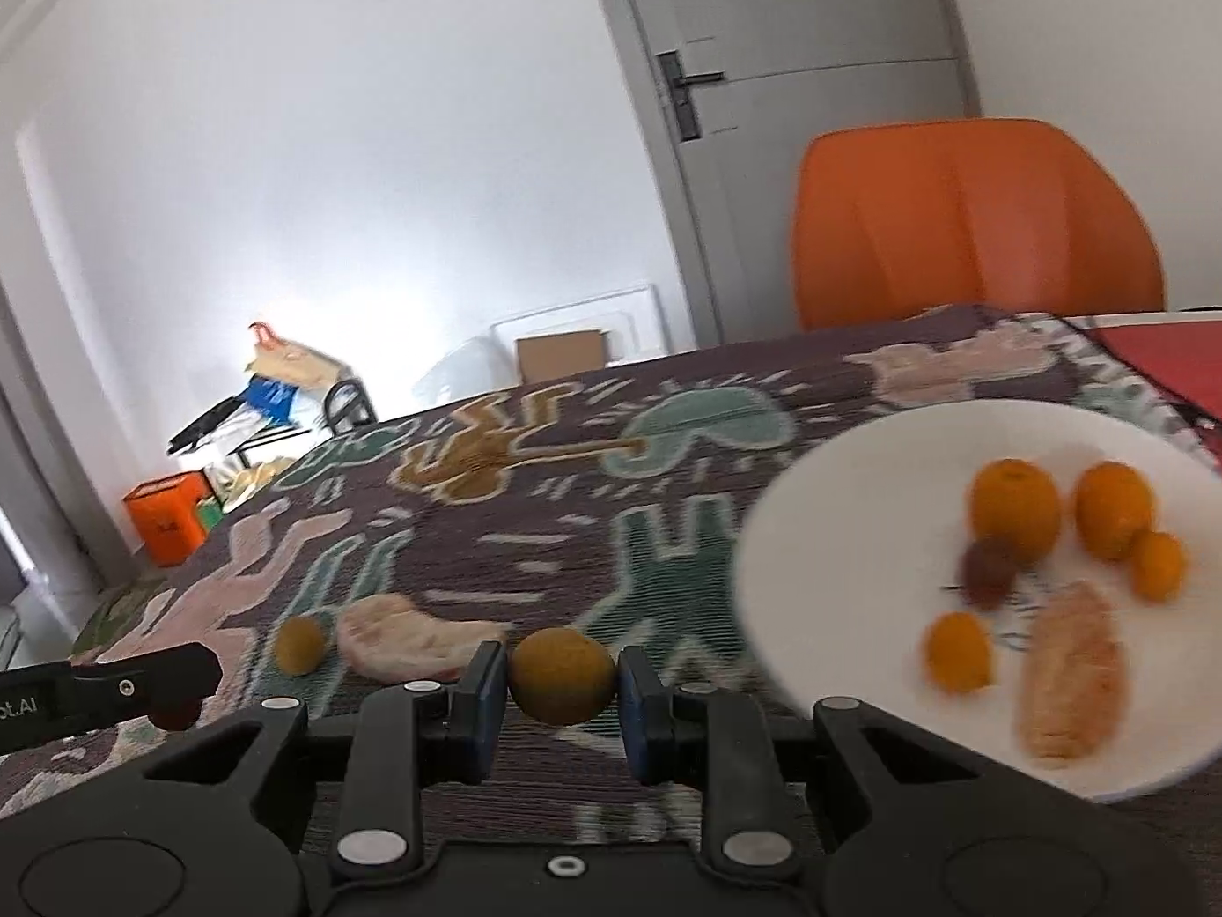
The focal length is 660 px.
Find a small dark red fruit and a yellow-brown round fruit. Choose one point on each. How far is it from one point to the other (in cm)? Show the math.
Small dark red fruit: at (987, 572), depth ≈ 19.7 cm
Yellow-brown round fruit: at (563, 677), depth ≈ 12.0 cm
Gap across the image ≈ 14.9 cm
Depth gap = 19.7 − 12.0 = 7.7 cm
Straight-line distance = √(gap across the image² + depth gap²) = √(14.9² + 7.7²) = 16.8 cm
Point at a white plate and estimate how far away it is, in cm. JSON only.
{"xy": [840, 554], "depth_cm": 23.3}
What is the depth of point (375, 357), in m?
1.913
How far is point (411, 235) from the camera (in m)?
1.694
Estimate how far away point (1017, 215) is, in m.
0.583
